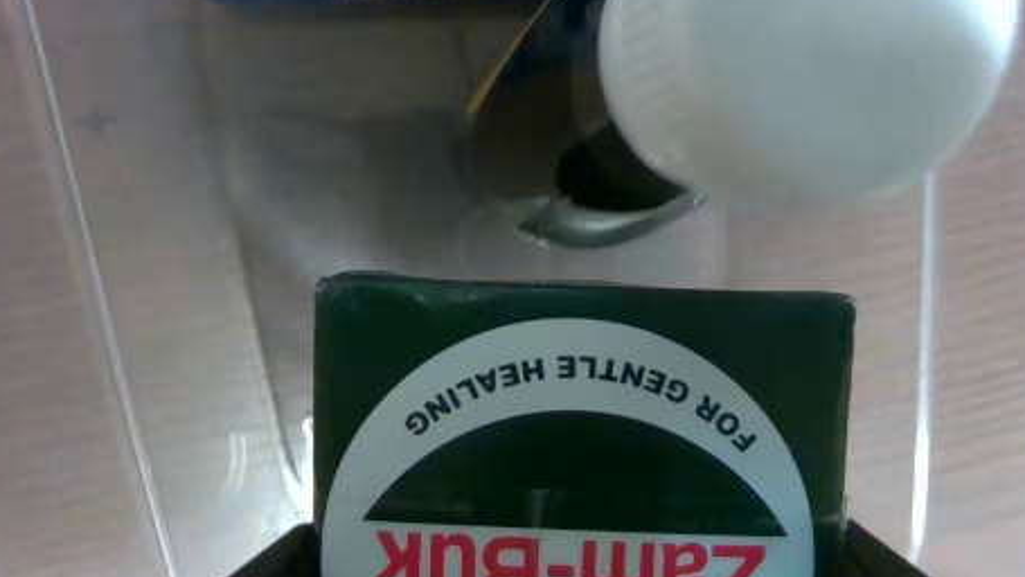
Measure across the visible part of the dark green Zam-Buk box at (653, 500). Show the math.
Physical size ≈ 5.8 cm
Endpoints: (316, 486), (841, 508)
Size in the image = √((841 - 316)² + (508 - 486)²) = 525 px
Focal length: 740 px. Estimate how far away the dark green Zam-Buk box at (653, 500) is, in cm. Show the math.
Depth = focal length · physical size / size in the image = 740 · 5.8 / 525 = 8.2 cm
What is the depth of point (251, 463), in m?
0.167
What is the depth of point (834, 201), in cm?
6.1
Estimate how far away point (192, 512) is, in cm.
16.7
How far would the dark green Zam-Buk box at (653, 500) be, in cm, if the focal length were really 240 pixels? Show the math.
Depth = focal length · physical size / size in the image = 240 · 5.8 / 525 = 2.7 cm
